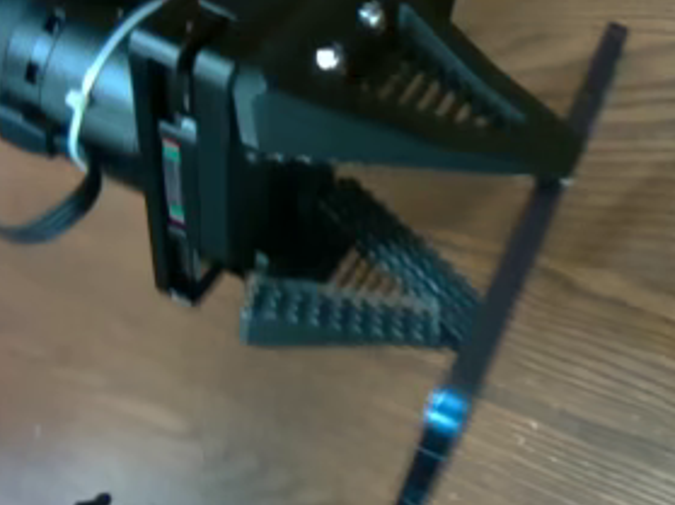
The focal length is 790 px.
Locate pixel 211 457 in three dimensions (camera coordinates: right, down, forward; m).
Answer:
(-0.079, 0.135, 0.539)

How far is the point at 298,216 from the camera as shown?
0.876 ft

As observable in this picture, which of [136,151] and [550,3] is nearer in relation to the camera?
[136,151]

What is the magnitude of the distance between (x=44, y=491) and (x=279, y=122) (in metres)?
0.57

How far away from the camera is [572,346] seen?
376 mm

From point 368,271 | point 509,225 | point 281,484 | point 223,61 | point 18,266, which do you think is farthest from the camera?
point 18,266

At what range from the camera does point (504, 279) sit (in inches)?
7.16

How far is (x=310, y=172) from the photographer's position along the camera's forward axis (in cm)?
25.6

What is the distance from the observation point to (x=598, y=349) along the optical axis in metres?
0.37

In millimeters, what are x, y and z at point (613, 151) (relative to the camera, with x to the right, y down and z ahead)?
(137, -51, 377)

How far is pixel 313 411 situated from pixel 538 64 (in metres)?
0.24

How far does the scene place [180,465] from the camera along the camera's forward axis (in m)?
0.56

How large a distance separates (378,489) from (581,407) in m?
0.14

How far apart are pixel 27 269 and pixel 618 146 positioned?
53.4cm

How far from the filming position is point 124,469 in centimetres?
59.9

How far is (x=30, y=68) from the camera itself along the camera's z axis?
219mm

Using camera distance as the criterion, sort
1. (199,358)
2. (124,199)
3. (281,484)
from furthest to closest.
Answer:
1. (124,199)
2. (199,358)
3. (281,484)

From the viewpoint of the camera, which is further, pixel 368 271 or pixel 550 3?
pixel 550 3

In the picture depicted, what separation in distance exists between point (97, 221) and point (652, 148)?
45.5 cm

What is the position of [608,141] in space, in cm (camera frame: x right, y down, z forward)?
(13.6, -5.7, 38.0)

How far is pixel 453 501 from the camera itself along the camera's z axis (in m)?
0.41

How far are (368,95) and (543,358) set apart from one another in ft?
0.80

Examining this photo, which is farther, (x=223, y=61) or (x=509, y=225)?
(x=509, y=225)
